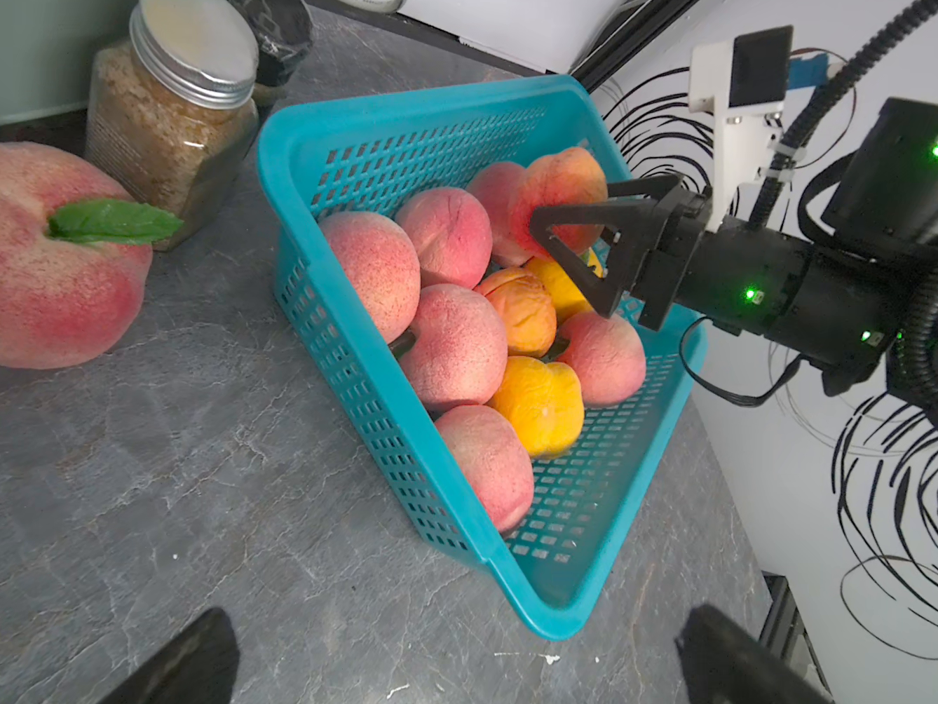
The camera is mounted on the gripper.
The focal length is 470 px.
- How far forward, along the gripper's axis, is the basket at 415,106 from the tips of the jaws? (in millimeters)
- 228 millimeters
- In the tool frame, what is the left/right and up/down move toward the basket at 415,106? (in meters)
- left by 0.023 meters / up by 0.088 meters
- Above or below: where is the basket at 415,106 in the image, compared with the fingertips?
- above
